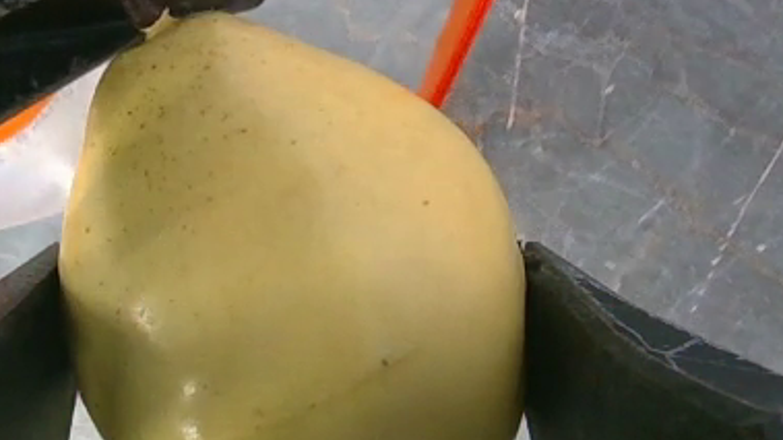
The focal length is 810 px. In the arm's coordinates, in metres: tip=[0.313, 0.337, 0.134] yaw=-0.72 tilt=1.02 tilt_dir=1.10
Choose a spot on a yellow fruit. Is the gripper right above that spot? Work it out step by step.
Yellow fruit: at (294, 273)
Spot straight below the gripper: (299, 252)
Offset right in the picture ≈ 0.016 m
Offset up in the picture ≈ -0.002 m
Picture right, in the arm's axes = (cos(yaw), sin(yaw)) = (cos(-0.72), sin(-0.72)) = (0.752, -0.659)
Picture up, in the arm's axes = (-sin(yaw), cos(yaw)) = (0.659, 0.752)
Move = offset right * picture right + offset up * picture up = 0.016 * (0.752, -0.659) + (-0.002) * (0.659, 0.752) = (0.011, -0.012) m
New position = tip + move = (0.313, 0.337) + (0.011, -0.012) = (0.324, 0.325) m
Length of the move = sqrt(0.011^2 + (-0.012)^2) = 0.016 m
Lined up (within 0.02 m)? 0.016 < 0.02, so yes
